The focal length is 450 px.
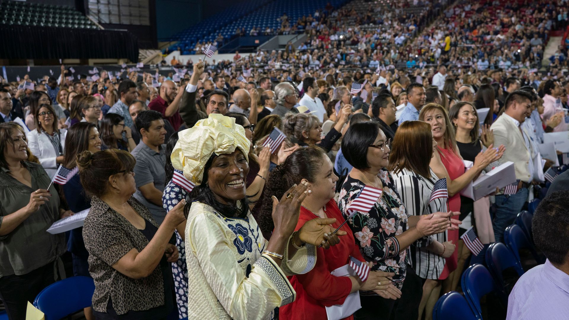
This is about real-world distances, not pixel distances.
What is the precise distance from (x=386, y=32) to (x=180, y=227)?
70.2 ft

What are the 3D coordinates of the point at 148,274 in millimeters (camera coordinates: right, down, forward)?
(-581, 489, 1917)

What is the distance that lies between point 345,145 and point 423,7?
991 inches

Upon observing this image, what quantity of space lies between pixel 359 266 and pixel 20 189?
6.91 ft

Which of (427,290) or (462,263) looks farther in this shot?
(462,263)

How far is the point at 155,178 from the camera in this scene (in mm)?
3176

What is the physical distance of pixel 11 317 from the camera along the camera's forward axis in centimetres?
262

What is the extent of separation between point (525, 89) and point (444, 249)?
13.8 feet

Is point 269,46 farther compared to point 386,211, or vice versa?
point 269,46

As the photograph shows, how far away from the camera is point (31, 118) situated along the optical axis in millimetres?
5461

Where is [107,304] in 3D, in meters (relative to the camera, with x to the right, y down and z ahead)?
(-0.78, 0.63, 1.97)

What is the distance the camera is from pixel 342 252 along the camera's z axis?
1.96 meters

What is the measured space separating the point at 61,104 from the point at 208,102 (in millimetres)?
4644

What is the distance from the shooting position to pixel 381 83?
10.6m

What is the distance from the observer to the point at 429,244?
264 centimetres

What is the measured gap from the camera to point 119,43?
2089 centimetres

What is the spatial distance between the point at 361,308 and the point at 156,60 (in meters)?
25.8

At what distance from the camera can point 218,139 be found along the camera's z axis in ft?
4.71

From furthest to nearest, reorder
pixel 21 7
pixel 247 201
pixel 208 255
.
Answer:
pixel 21 7 > pixel 247 201 > pixel 208 255

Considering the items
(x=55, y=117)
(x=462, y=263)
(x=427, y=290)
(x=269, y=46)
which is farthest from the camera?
(x=269, y=46)

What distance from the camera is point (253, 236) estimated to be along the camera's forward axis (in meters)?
1.53

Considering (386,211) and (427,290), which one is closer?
(386,211)

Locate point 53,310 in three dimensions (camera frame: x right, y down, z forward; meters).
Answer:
(-1.12, 0.73, 2.19)
